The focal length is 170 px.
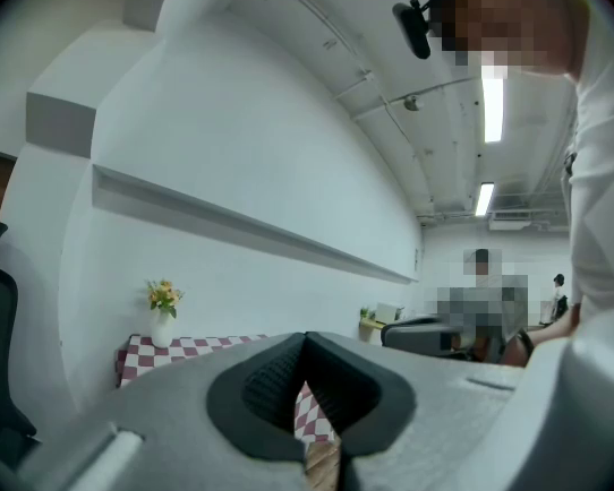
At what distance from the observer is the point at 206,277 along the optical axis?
2.839ft

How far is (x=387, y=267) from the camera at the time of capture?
232.3cm

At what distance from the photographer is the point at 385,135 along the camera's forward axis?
199.7 cm

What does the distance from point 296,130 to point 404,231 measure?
2.82 m

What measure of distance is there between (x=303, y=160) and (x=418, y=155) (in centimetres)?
244.6

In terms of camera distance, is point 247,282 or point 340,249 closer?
point 247,282

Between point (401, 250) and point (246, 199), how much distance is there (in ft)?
9.32

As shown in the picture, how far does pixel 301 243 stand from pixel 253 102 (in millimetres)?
1072

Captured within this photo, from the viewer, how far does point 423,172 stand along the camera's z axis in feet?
7.74

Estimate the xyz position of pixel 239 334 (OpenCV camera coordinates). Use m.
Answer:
(-0.433, 0.569, 0.975)

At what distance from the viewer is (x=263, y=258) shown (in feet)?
3.70

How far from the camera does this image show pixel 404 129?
202.6 cm

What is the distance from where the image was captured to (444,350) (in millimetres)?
137

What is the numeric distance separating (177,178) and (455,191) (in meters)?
4.58

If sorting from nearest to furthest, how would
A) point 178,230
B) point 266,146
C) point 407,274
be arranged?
point 178,230
point 266,146
point 407,274

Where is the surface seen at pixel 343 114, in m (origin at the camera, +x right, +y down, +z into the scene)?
(0.416, -1.495, 1.673)

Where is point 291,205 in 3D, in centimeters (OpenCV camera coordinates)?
(-10.0, -26.5, 110.6)

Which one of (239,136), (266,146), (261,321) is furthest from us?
(261,321)

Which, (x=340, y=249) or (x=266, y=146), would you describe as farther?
(x=340, y=249)

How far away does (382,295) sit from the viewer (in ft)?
8.43

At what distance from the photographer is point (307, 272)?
141.3cm

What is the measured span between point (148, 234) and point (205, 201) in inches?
13.21

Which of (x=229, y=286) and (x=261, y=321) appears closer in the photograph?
(x=229, y=286)
